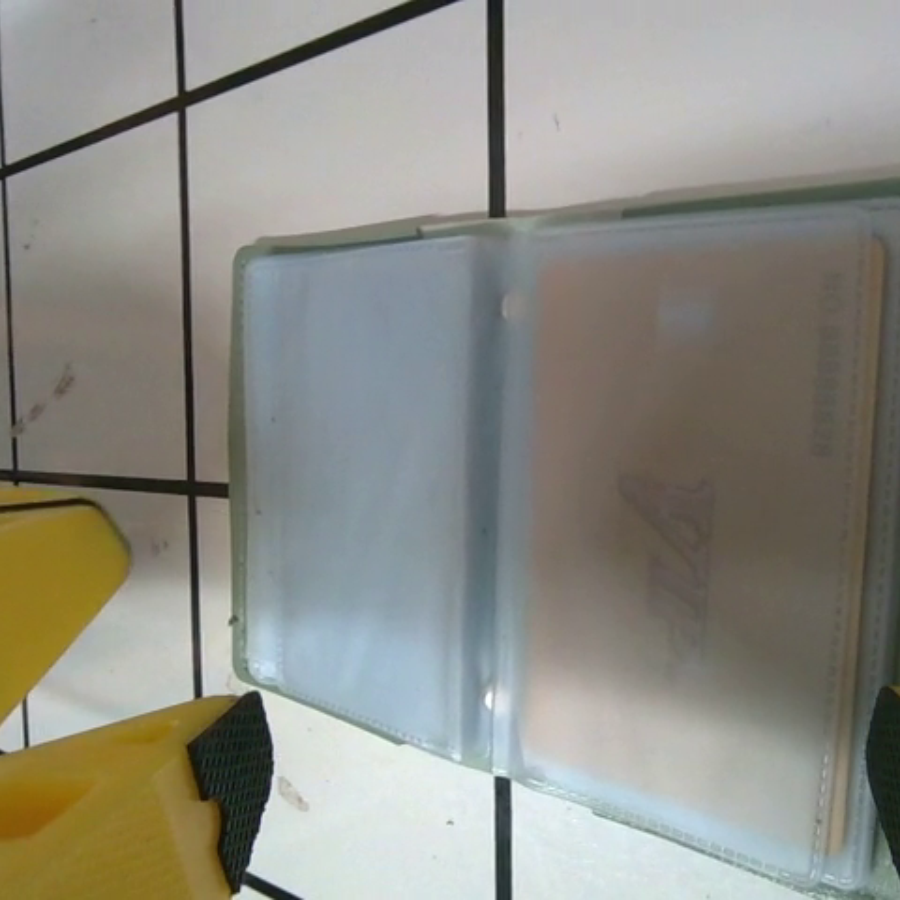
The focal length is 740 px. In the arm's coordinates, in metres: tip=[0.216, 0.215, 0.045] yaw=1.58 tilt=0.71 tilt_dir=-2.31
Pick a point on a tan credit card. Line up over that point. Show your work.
Tan credit card: at (702, 544)
Where the gripper would land: (665, 672)
Gap right in the image ≈ 0.007 m
Gap up in the image ≈ 0.021 m
Image right, in the arm's axes = (cos(yaw), sin(yaw)) = (cos(1.58), sin(1.58)) = (-0.009, 1.000)
Image up, in the arm's axes = (-sin(yaw), cos(yaw)) = (-1.000, -0.009)
Move = gap right × image right + gap up × image up = 0.007 × (-0.009, 1.000) + 0.021 × (-1.000, -0.009) = (-0.021, 0.007) m
Goal = tip + move = (0.216, 0.215) + (-0.021, 0.007) = (0.195, 0.222) m
Distance to move = √((-0.021)² + 0.007²) = 0.022 m
Lined up before moving (within 0.02 m)? 0.022 ≥ 0.02, so no
